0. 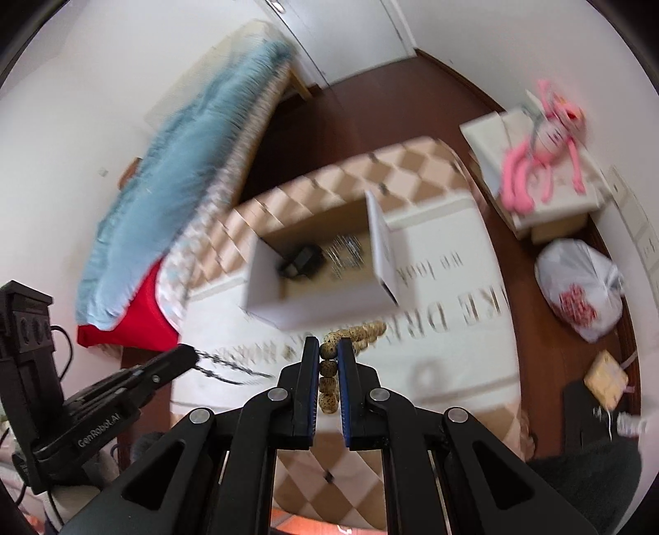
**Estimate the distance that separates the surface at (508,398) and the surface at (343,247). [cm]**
28.7

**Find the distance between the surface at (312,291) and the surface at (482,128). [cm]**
76.9

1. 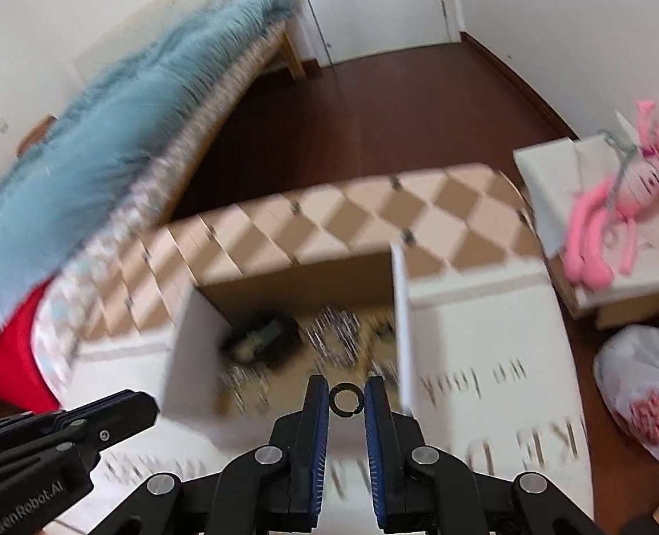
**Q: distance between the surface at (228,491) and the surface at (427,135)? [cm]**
136.2

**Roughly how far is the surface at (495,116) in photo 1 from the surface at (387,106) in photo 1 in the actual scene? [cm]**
48.8

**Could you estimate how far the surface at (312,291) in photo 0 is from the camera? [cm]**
35.5

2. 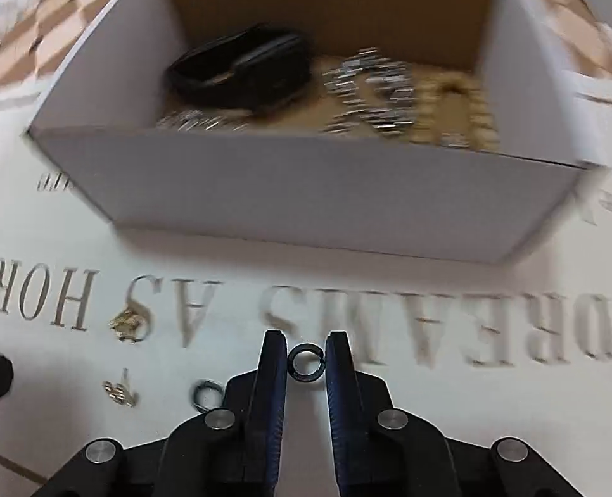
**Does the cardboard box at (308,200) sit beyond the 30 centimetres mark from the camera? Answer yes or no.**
no

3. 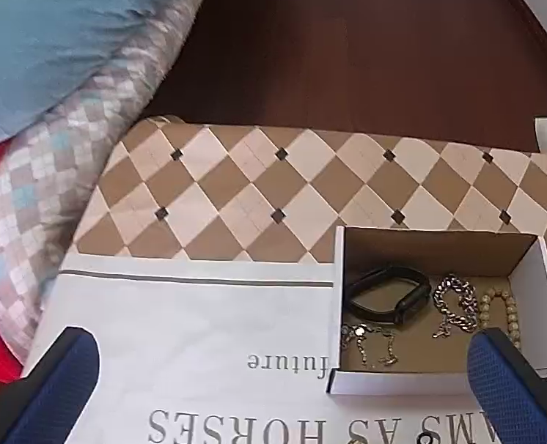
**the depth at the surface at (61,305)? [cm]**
40.1

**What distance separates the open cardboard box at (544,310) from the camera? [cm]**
31.6

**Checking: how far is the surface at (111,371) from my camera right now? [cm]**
36.3

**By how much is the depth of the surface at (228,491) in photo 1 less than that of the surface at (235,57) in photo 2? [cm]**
13.2

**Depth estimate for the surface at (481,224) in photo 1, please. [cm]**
32.4

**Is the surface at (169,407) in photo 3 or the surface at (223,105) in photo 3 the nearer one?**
surface at (169,407) in photo 3

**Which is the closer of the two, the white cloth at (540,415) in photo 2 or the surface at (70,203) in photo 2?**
white cloth at (540,415) in photo 2

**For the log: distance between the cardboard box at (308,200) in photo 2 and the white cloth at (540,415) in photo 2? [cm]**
12.0

